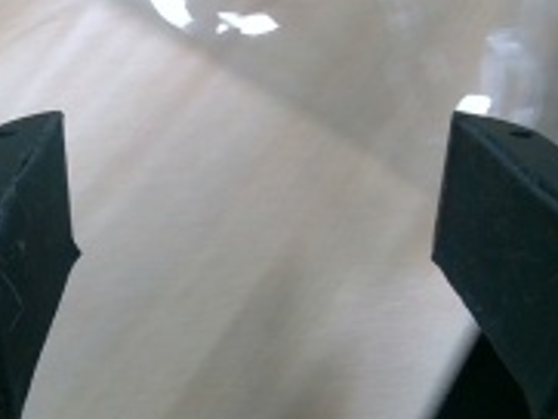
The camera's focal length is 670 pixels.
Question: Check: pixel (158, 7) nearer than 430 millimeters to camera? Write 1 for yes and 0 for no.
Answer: 1

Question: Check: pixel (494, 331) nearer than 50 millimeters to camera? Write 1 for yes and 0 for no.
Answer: 0

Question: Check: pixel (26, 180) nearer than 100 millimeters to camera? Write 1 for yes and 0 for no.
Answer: 1

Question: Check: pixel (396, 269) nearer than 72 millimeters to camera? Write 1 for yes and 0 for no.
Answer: 0

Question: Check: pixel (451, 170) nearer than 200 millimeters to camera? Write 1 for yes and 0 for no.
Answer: 1

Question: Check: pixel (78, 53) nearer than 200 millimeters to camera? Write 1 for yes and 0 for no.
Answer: 1

